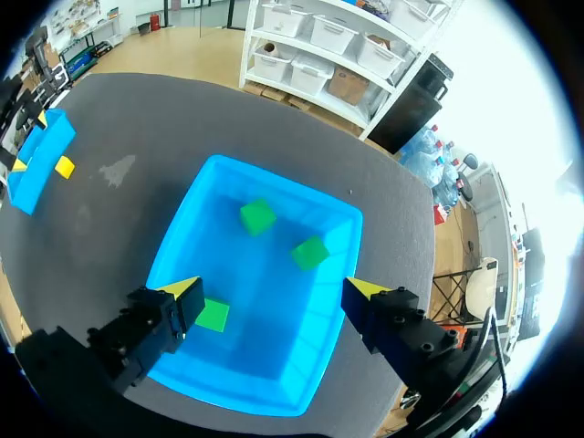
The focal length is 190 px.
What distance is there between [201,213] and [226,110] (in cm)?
20.4

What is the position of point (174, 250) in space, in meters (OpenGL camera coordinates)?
(-0.099, -0.035, -0.159)

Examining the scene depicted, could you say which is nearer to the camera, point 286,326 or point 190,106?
point 286,326

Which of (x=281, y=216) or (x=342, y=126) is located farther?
(x=342, y=126)

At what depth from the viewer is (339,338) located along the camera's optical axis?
20.3 cm

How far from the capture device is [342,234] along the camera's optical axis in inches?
7.98

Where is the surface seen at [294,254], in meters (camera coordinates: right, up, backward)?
(0.016, -0.046, -0.214)

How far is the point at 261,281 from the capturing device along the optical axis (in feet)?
0.69

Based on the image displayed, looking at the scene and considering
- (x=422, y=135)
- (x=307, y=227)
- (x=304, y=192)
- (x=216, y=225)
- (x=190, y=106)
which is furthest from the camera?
(x=422, y=135)

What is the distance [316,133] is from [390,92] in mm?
1116

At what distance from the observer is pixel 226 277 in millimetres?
203

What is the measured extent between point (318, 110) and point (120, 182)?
1545 mm

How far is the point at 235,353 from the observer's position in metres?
0.17

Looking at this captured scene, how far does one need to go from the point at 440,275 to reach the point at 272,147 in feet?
5.41

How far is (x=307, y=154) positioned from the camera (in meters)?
0.29

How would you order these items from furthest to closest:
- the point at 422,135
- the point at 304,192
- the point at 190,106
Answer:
the point at 422,135, the point at 190,106, the point at 304,192

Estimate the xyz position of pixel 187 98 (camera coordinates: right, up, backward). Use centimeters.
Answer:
(-18.1, 22.5, -29.6)

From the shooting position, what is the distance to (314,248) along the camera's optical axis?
0.665 ft

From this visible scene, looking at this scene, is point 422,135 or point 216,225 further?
point 422,135

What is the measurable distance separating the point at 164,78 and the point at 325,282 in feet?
1.70

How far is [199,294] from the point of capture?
0.10 metres

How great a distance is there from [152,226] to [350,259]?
0.769ft

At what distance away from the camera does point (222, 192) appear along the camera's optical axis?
0.23 metres
